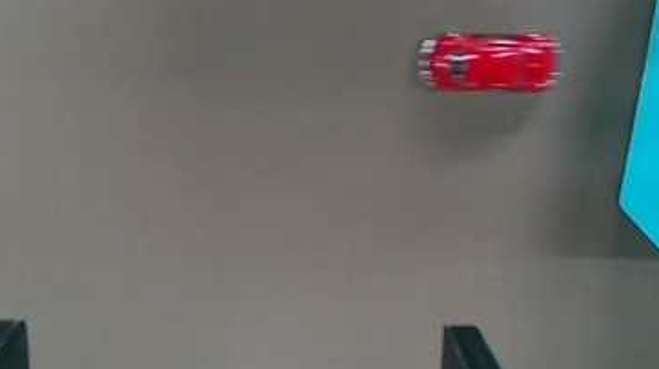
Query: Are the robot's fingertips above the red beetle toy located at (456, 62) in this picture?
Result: no
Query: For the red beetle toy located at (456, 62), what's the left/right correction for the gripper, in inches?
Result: right 6
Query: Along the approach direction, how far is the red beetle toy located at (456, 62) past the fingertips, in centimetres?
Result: 41
